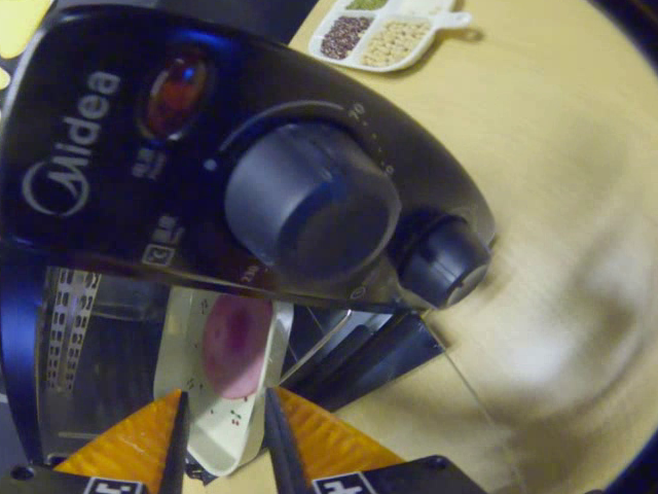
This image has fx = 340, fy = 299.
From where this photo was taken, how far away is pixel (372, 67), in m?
That's 0.237 m.
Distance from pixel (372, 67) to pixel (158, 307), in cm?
They're about 41.0 cm apart.
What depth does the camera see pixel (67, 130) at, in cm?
Somewhere near 3.8 cm.
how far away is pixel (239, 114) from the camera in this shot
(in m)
Its depth is about 0.054 m.
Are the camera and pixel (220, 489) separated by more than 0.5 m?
Nope
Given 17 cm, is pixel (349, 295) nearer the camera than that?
Yep
